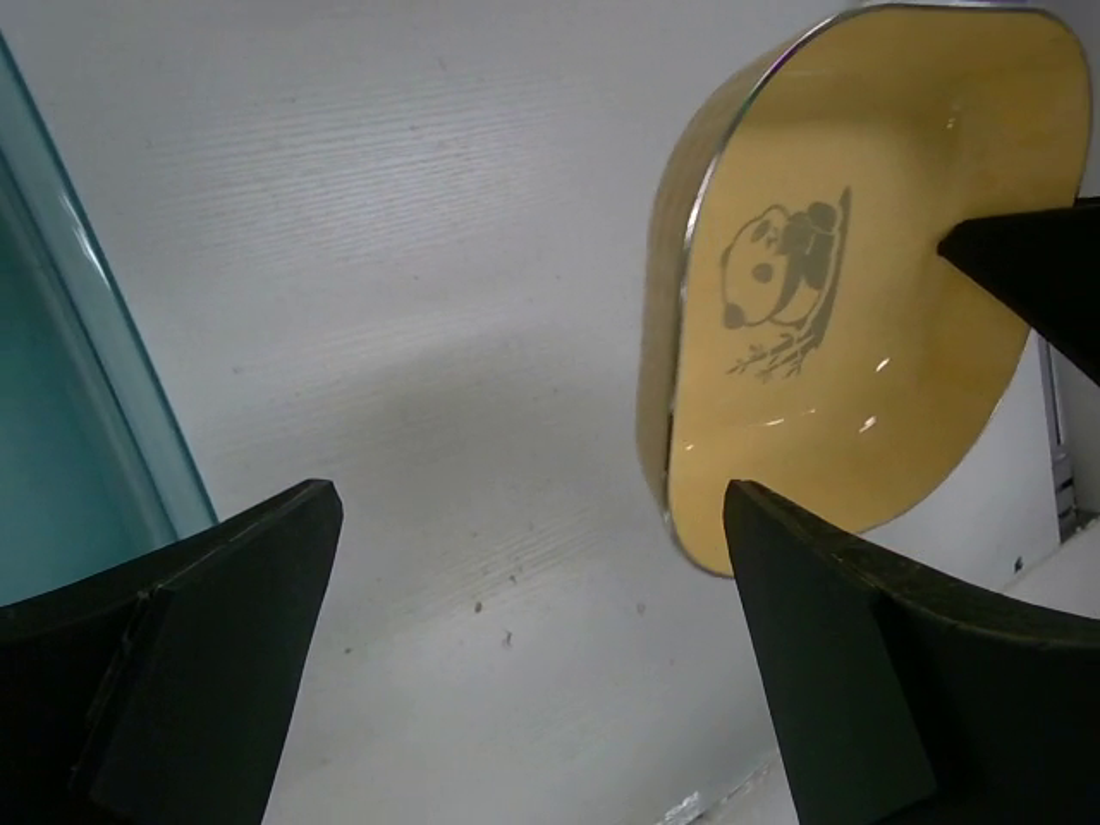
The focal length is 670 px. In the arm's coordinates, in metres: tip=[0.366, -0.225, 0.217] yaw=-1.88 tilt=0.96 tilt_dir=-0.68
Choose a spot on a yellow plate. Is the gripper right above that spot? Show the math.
Yellow plate: pixel (827, 365)
Spot straight below the gripper: (352, 448)
Error right in the picture: about 0.115 m
Error up in the picture: about 0.032 m
Picture right, in the arm's axes = (cos(yaw), sin(yaw)) = (cos(-1.88), sin(-1.88)) = (-0.304, -0.953)
Picture up, in the arm's axes = (-sin(yaw), cos(yaw)) = (0.953, -0.304)
Move = error right * picture right + error up * picture up = 0.115 * (-0.304, -0.953) + 0.032 * (0.953, -0.304) = (-0.004, -0.119) m
Goal = tip + move = (0.366, -0.225) + (-0.004, -0.119) = (0.362, -0.344) m
Length of the move = sqrt((-0.004)^2 + (-0.119)^2) = 0.119 m
Lined up (within 0.02 m)? 0.119 >= 0.02, so no
